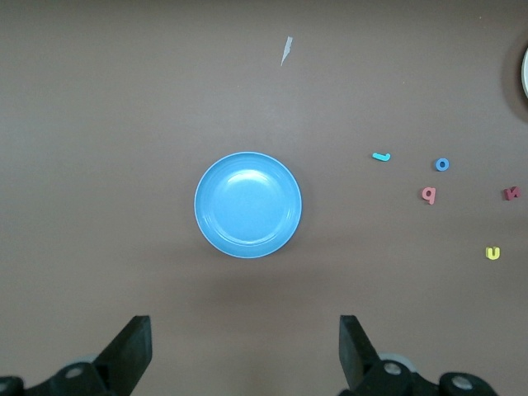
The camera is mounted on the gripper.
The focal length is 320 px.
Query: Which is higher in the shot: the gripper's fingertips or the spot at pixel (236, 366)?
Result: the gripper's fingertips
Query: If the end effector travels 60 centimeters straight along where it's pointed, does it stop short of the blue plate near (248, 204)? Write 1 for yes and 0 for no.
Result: 0
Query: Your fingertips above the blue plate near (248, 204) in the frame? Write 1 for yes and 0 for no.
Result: 0
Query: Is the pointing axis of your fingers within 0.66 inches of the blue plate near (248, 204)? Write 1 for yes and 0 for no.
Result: 0
